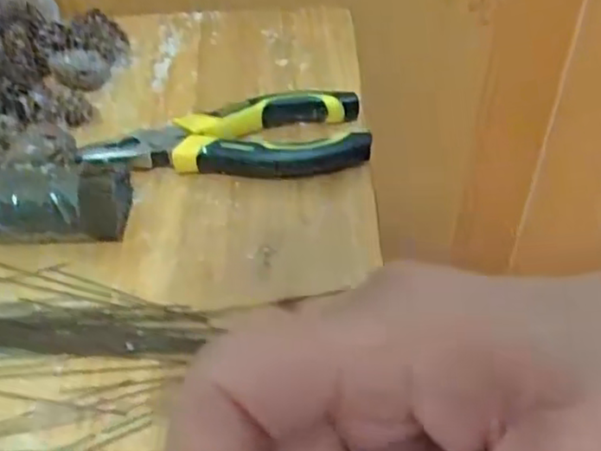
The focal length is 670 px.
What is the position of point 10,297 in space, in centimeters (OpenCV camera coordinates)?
(-12.3, 3.0, 28.1)

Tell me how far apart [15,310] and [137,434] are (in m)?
0.08

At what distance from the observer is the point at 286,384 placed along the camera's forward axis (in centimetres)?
12.6

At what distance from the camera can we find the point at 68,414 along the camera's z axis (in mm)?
244

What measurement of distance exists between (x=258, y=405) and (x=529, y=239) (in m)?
0.68

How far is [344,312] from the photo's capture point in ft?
0.42

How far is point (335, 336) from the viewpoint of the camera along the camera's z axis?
126 millimetres

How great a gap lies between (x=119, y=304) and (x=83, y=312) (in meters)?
0.01

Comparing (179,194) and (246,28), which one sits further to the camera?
(246,28)

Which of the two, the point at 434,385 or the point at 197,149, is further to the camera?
the point at 197,149

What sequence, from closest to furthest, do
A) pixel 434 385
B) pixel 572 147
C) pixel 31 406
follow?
1. pixel 434 385
2. pixel 31 406
3. pixel 572 147

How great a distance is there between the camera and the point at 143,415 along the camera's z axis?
243 mm

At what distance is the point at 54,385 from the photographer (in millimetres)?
253

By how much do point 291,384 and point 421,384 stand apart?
2.4 centimetres

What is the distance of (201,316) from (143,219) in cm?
6.7

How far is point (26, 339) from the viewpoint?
0.875ft

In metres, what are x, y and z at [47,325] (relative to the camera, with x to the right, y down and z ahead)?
(-0.103, 0.041, 0.271)

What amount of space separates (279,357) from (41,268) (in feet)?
0.66

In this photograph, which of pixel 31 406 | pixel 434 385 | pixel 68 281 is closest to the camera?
pixel 434 385

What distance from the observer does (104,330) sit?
268 mm

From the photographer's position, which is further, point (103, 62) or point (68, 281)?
point (103, 62)

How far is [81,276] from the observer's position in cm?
28.9

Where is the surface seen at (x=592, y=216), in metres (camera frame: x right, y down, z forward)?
(0.318, -0.010, 0.729)
